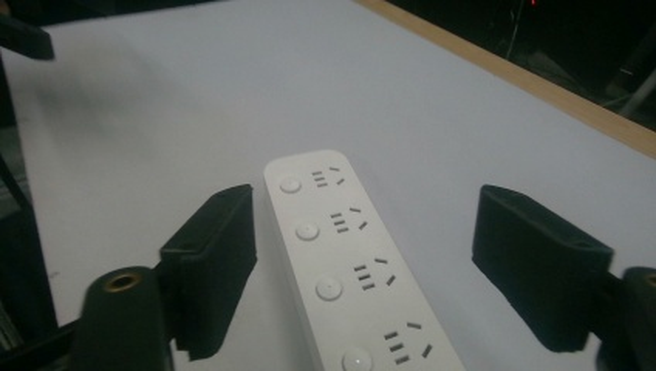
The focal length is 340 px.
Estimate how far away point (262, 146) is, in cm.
32.1
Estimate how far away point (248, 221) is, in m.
0.09
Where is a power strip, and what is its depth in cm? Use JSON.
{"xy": [372, 326], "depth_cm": 18.0}
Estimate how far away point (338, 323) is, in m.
0.18
